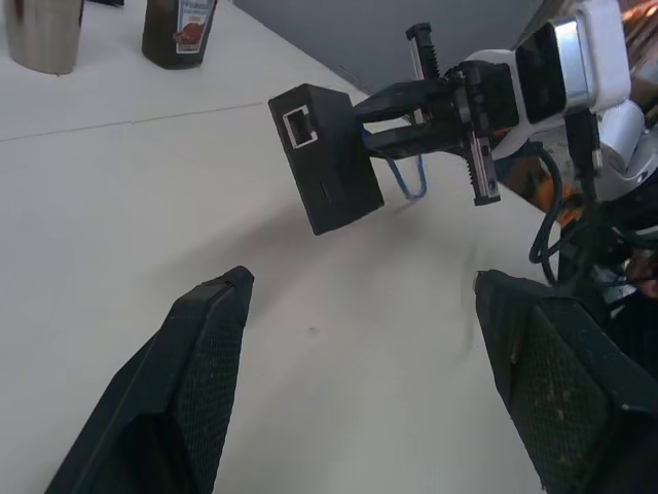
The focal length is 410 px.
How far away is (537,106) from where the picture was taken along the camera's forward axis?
203 mm

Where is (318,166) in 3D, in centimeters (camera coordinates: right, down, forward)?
(-0.5, -3.9, 19.1)

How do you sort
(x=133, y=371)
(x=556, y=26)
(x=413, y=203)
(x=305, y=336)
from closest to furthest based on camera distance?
(x=133, y=371) → (x=556, y=26) → (x=305, y=336) → (x=413, y=203)

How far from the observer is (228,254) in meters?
0.256

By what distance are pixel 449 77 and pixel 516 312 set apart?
17.7 centimetres

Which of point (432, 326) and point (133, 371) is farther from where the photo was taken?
point (432, 326)

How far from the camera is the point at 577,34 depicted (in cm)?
18.1

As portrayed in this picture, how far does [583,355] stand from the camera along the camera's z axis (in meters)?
0.062

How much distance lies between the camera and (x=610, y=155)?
30.7cm

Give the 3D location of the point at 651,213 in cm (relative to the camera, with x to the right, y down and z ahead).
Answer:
(24.7, -2.7, 30.7)

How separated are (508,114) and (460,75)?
3.3 cm

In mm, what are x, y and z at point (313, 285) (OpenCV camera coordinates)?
(-10, 25, 270)

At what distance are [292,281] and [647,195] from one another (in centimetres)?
27.7

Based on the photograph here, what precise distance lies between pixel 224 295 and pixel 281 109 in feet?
0.428

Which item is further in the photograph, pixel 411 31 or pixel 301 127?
pixel 411 31

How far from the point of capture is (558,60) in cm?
18.4

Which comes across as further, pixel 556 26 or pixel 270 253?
pixel 270 253

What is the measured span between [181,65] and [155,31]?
37 millimetres

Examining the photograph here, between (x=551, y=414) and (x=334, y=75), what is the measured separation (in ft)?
2.164

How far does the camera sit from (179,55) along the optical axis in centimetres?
40.5

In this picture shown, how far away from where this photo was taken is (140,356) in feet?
0.220

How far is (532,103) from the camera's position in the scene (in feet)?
0.672

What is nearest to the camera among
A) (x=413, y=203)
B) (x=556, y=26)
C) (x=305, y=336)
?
(x=556, y=26)
